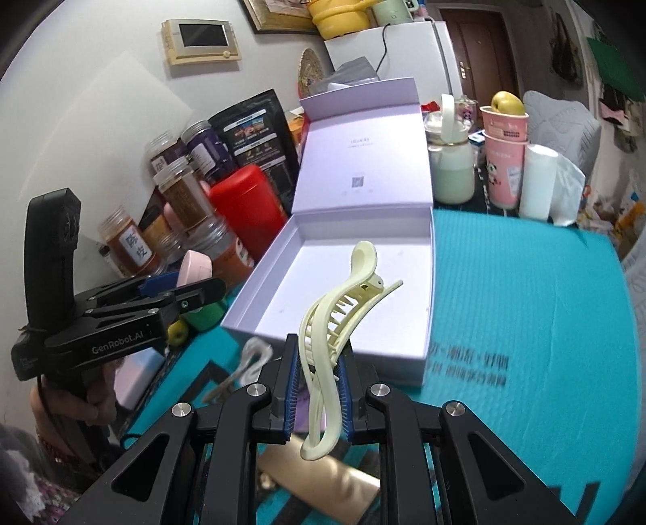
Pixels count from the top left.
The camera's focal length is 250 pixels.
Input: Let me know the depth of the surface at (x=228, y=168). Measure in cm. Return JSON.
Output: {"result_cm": 38}
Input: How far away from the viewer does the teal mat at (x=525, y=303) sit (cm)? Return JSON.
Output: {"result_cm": 21}
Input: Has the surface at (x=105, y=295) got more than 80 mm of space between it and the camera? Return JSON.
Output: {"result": true}
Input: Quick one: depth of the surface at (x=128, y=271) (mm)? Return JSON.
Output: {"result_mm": 311}
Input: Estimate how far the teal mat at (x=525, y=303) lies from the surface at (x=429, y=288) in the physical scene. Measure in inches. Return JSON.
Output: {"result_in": 5}
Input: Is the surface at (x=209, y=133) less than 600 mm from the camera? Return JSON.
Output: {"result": true}
